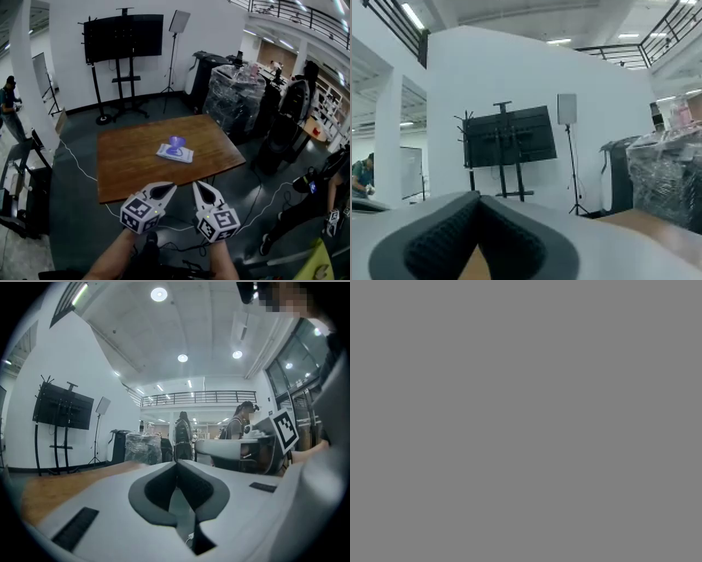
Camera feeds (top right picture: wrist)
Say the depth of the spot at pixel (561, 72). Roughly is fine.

267cm.

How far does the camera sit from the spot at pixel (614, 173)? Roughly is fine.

203cm.

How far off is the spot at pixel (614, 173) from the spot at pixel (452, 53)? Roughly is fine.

301cm.

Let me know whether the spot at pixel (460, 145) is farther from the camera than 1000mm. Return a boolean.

True

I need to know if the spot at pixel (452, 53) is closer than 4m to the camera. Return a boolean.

True

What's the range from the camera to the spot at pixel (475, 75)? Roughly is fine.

256cm.

